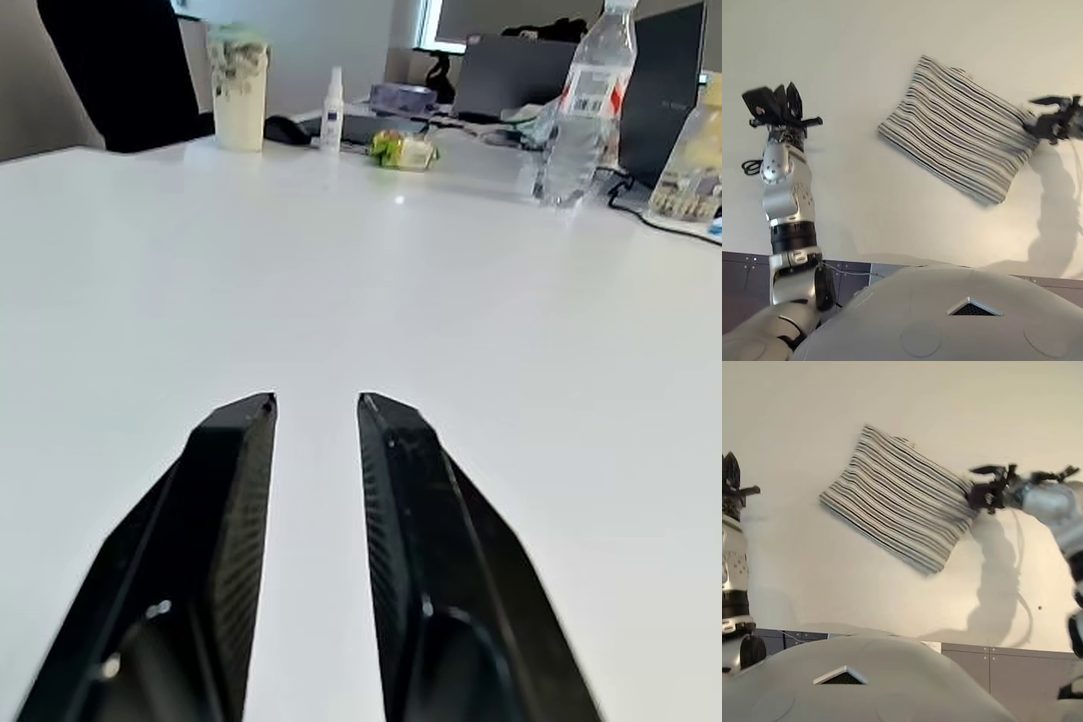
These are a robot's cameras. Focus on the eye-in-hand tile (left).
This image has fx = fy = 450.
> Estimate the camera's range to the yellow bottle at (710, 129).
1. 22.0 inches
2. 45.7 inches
1
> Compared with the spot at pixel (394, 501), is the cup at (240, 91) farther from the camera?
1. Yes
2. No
1
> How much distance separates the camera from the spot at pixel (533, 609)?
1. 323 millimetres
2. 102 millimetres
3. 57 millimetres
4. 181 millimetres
3
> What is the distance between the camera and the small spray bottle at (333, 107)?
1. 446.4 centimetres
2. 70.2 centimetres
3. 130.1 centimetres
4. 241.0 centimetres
2
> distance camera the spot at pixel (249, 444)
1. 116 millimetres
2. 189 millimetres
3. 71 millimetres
3
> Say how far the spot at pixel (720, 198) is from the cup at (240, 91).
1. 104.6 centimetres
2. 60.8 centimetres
2
